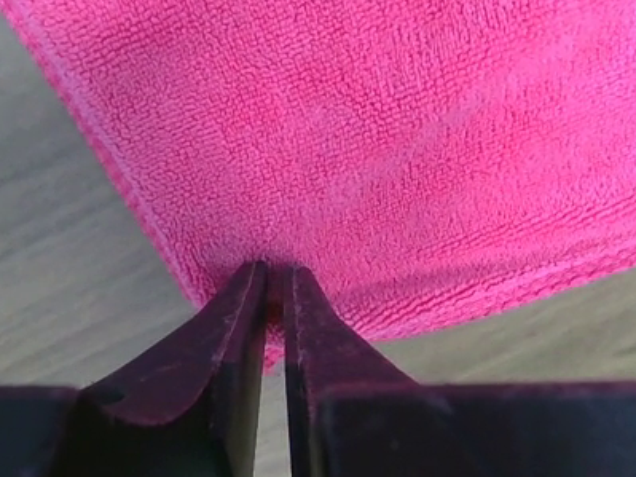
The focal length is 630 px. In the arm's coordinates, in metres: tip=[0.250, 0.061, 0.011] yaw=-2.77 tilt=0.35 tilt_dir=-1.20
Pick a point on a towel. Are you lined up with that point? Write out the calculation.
Towel: pixel (461, 66)
Where the gripper would land: (273, 274)
Offset right in the image ~ 0.038 m
Offset up in the image ~ 0.052 m
Image right, in the arm's axes = (cos(yaw), sin(yaw)) = (cos(-2.77), sin(-2.77)) = (-0.932, -0.363)
Image up, in the arm's axes = (-sin(yaw), cos(yaw)) = (0.363, -0.932)
Move = offset right * image right + offset up * image up = 0.038 * (-0.932, -0.363) + 0.052 * (0.363, -0.932) = (-0.017, -0.062) m
New position = tip + move = (0.250, 0.061) + (-0.017, -0.062) = (0.233, -0.001) m
Length of the move = sqrt((-0.017)**2 + (-0.062)**2) = 0.064 m
Lined up (within 0.02 m)? 0.064 >= 0.02, so no
